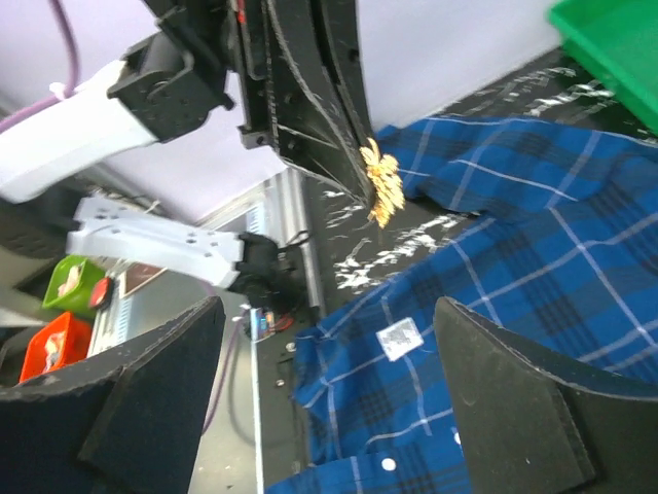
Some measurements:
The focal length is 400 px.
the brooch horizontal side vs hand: Right.
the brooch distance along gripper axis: 3 inches.
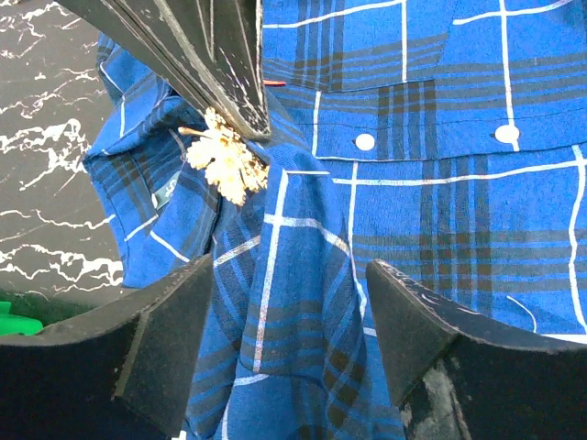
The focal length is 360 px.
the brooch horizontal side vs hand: Left.
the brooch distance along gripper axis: 1 inch.
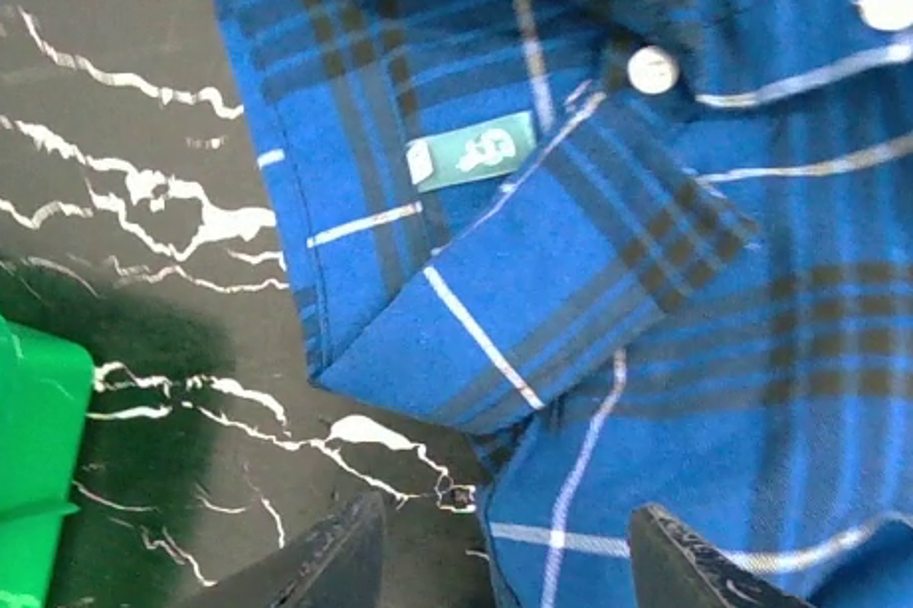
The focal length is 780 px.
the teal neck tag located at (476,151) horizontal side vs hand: Left.
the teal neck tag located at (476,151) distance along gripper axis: 5 inches.
